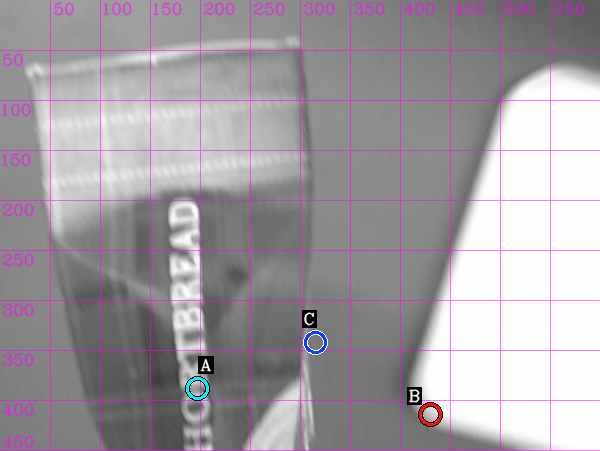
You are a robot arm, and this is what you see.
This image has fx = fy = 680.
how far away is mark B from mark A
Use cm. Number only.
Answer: 45.3
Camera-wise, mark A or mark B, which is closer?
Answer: mark A
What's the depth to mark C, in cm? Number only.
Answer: 50.7
